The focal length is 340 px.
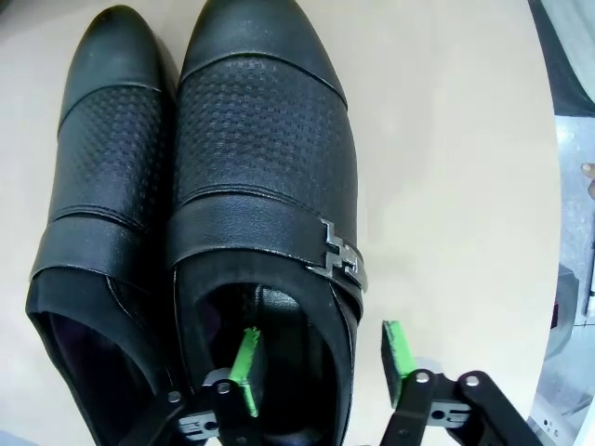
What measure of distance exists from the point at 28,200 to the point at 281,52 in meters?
0.22

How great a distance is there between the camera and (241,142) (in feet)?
0.40

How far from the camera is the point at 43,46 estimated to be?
7.27 inches

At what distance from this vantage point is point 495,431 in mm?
67

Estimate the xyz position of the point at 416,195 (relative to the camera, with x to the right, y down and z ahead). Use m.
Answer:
(0.070, -0.021, 0.176)

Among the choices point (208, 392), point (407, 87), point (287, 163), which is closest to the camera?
point (208, 392)

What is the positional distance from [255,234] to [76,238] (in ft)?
0.26

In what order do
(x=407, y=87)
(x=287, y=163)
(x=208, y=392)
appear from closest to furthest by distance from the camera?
(x=208, y=392), (x=287, y=163), (x=407, y=87)

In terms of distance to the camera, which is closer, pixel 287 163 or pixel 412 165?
pixel 287 163

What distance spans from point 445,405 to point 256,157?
0.343 ft

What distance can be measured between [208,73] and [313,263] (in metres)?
0.09

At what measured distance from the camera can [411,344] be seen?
19.0cm

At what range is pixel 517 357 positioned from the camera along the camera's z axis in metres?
0.18

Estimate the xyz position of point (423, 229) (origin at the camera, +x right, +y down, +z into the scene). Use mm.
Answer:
(75, -2, 179)

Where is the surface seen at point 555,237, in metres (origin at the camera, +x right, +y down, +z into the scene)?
(0.169, 0.002, 0.168)

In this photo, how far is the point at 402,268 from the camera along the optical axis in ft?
0.60

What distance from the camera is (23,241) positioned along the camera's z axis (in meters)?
0.21

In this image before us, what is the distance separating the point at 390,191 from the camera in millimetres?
177

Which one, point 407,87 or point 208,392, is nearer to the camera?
point 208,392

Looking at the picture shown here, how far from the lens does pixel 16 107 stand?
19.5cm

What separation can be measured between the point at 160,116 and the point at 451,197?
0.16 metres

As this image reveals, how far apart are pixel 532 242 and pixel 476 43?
0.409ft

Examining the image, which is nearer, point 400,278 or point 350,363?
point 350,363
